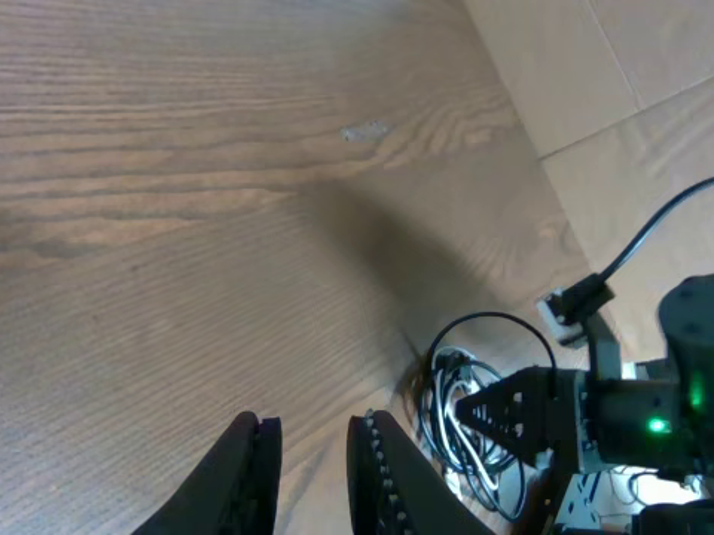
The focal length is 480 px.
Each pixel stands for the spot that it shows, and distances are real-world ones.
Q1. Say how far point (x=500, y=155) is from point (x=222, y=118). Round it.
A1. Around 52 cm.

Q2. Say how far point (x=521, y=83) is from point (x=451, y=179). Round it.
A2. Around 39 cm.

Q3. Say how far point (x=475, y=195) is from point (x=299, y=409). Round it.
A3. Around 43 cm.

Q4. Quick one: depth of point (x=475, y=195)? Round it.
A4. Around 66 cm.

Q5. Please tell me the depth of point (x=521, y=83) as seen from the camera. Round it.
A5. Around 89 cm.

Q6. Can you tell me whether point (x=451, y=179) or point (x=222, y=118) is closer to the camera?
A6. Point (x=222, y=118).

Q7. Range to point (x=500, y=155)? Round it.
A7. Around 77 cm.

